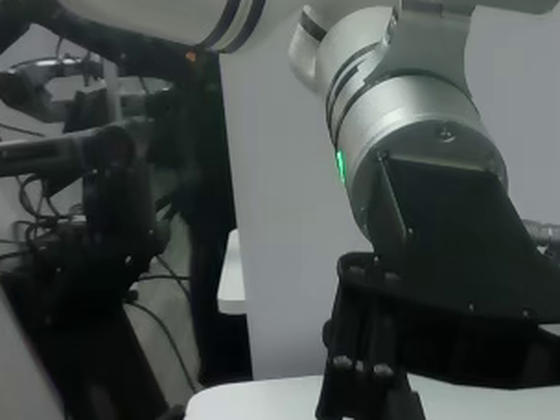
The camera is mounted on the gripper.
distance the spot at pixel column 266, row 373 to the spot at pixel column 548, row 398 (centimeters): 24.2
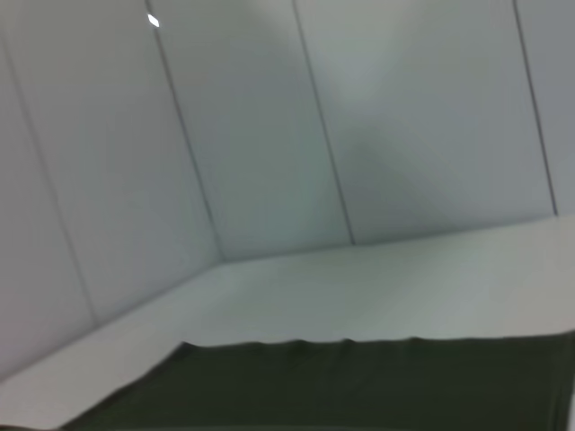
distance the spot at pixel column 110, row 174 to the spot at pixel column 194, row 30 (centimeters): 37.9
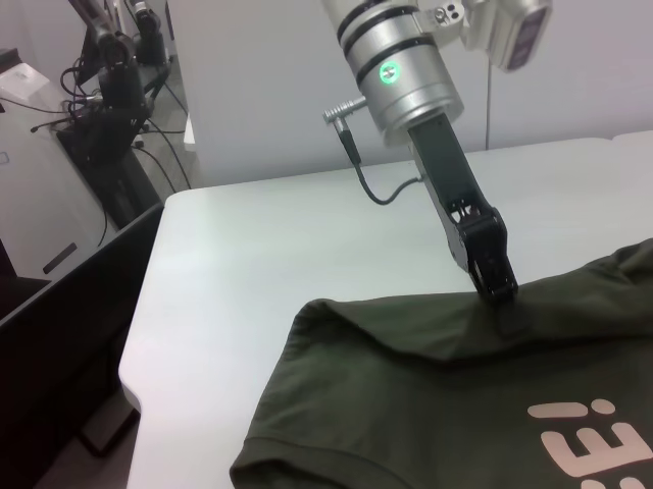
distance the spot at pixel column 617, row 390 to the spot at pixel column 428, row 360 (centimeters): 12.1
